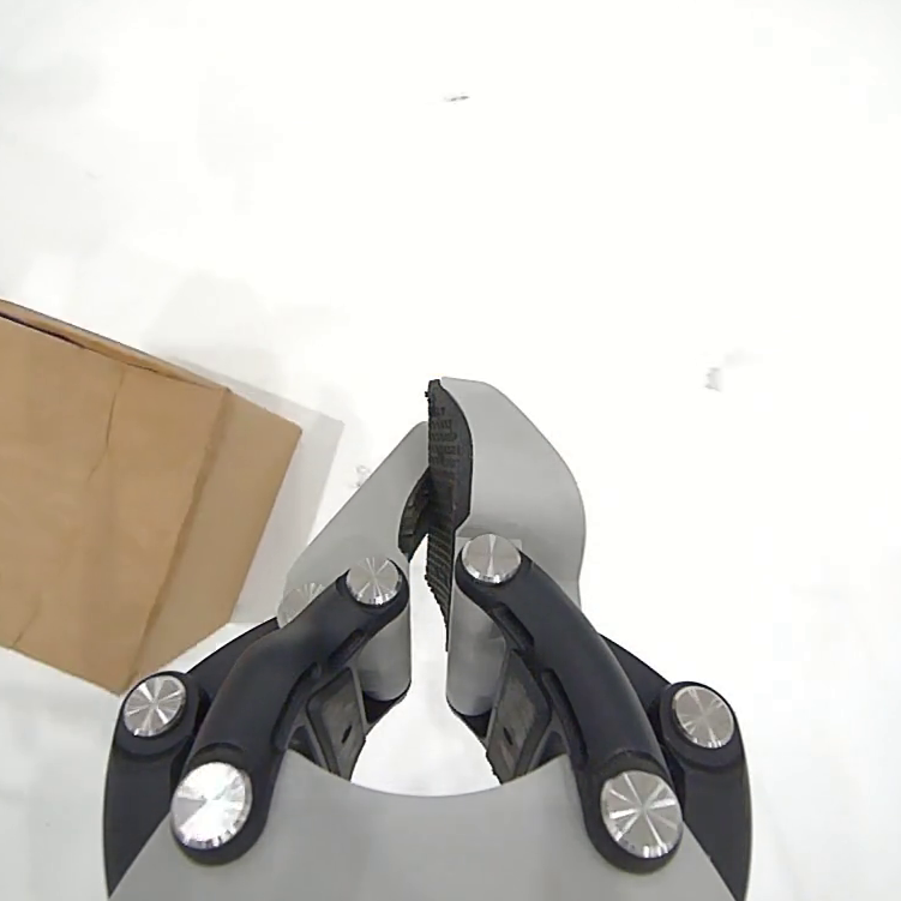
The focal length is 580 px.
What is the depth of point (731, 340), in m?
0.23
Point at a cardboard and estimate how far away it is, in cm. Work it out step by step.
Location: (77, 508)
Endpoints: (12, 648), (127, 348)
Span in pixels = √((127 − 12)² + (648 − 348)²) = 321 px
Physical span ≈ 9.0 cm
Distance = focal length × physical span / span in pixels = 580 × 9.0 / 321 = 16.3 cm
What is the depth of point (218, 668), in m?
0.08
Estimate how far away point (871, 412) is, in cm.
22.0
